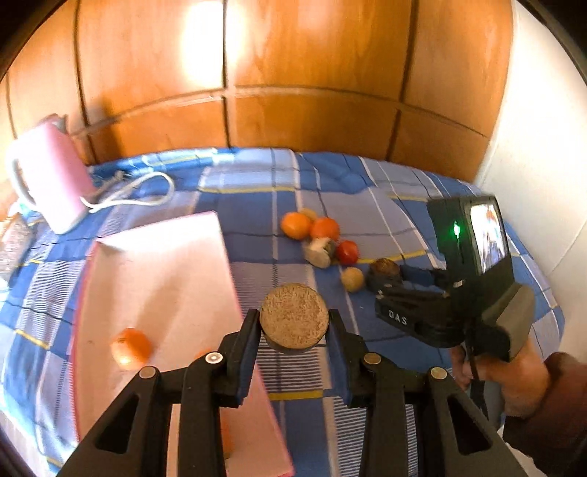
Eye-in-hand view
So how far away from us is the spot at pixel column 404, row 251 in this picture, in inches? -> 11.4 inches.
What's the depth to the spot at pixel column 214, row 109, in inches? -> 15.1 inches, roughly.
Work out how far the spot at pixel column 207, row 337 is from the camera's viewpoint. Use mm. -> 195 millimetres from the camera.
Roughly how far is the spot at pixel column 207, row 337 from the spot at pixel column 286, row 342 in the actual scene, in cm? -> About 12.9 centimetres.
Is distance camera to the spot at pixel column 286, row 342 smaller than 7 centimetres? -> nope
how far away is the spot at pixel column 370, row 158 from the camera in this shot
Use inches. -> The depth is 19.8 inches.
